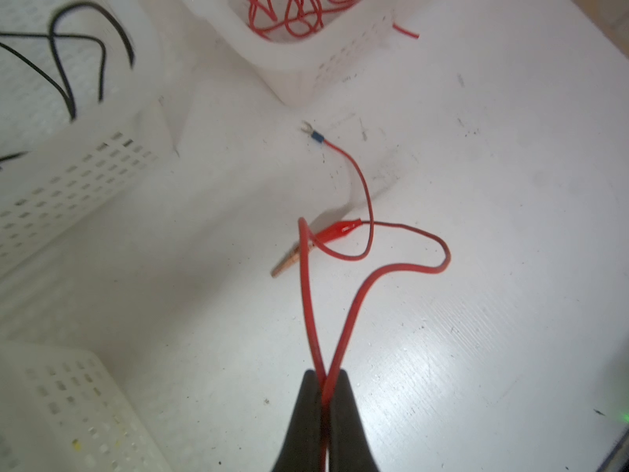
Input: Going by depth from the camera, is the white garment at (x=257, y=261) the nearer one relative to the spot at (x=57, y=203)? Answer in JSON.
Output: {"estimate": null}
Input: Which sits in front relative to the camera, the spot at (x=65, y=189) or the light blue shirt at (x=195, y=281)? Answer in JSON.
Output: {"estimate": null}
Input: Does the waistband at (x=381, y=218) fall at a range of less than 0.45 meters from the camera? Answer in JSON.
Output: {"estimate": null}
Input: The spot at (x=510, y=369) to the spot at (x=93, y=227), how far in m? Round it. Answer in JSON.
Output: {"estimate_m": 0.37}
